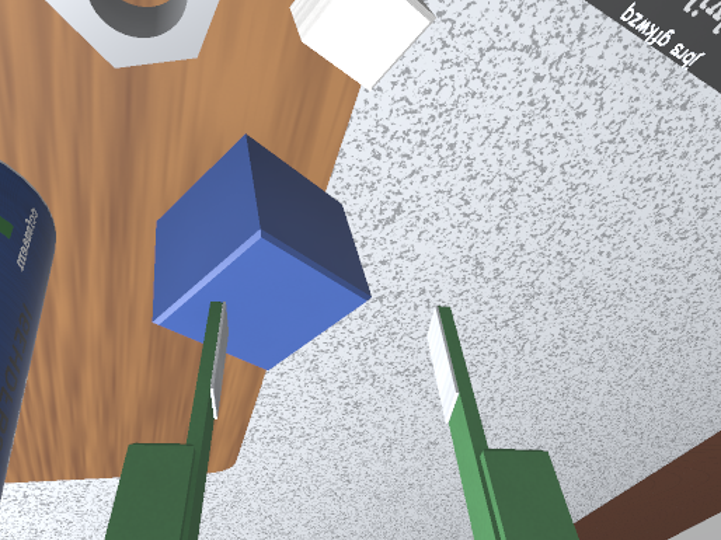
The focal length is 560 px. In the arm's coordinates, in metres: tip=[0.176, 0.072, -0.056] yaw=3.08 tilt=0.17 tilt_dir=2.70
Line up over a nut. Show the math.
Nut: pixel (121, 18)
Spot straight below the gripper: (325, 303)
Error right in the picture: about -0.044 m
Error up in the picture: about 0.067 m
Picture right, in the arm's axes = (cos(yaw), sin(yaw)) = (cos(3.08), sin(3.08)) = (-0.998, 0.062)
Picture up, in the arm's axes = (-sin(yaw), cos(yaw)) = (-0.062, -0.998)
Move = error right * picture right + error up * picture up = -0.044 * (-0.998, 0.062) + 0.067 * (-0.062, -0.998) = (0.040, -0.070) m
New position = tip + move = (0.176, 0.072) + (0.040, -0.070) = (0.216, 0.002) m
Length of the move = sqrt(0.040^2 + (-0.070)^2) = 0.081 m
Lined up to begin with (within 0.02 m)? 0.081 >= 0.02, so no
